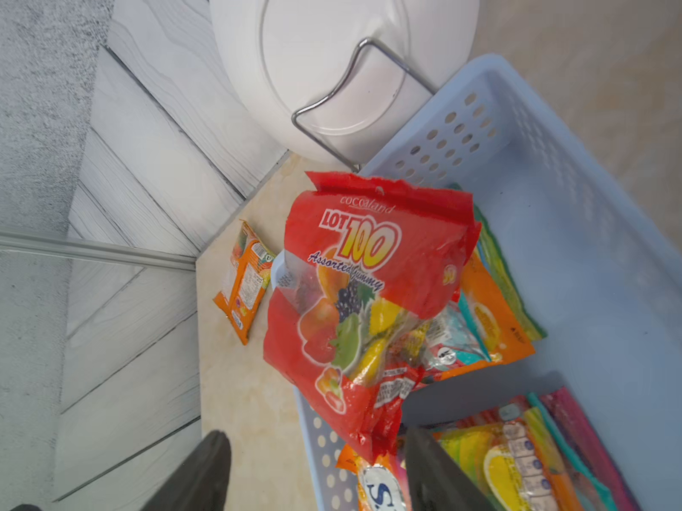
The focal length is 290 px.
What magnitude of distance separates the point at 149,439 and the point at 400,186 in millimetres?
665

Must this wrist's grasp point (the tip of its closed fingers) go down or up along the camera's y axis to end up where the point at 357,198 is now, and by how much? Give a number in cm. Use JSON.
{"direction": "up", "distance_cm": 9.0}

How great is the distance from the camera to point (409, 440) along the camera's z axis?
0.084 meters

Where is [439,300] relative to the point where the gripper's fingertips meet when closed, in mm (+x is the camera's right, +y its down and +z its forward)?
(58, -33, 63)

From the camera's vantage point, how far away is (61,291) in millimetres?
528

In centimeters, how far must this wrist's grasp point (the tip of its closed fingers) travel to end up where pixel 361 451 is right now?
10.5

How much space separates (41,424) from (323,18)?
28.00 inches

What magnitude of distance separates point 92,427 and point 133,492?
0.137m

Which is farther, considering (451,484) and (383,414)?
(383,414)

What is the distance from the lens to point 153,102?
0.395 metres

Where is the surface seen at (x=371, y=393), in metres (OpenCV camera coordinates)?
(0.017, 0.075, 0.164)

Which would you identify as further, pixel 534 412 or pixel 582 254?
pixel 582 254

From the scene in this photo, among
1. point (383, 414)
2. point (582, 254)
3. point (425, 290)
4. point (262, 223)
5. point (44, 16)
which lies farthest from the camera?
point (262, 223)

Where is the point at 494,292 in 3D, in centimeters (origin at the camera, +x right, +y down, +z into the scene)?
(10.5, 2.5, 20.6)

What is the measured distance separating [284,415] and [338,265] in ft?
0.954

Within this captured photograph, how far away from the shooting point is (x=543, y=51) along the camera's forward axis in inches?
9.64

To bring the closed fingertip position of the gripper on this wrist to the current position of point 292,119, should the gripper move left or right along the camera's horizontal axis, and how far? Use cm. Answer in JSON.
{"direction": "left", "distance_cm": 3.6}

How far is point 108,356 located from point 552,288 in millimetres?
717

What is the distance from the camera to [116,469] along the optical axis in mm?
479

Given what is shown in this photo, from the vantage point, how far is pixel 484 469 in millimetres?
161

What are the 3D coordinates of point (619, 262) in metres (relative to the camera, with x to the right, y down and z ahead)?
(0.170, 0.004, 0.190)

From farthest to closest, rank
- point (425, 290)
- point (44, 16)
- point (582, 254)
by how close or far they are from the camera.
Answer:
point (44, 16) > point (582, 254) > point (425, 290)

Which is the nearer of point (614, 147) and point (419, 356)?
point (419, 356)

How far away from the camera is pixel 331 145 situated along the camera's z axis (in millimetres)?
271

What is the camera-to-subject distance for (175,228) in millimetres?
633

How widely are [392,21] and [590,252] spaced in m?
0.189

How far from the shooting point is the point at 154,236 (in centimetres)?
64.4
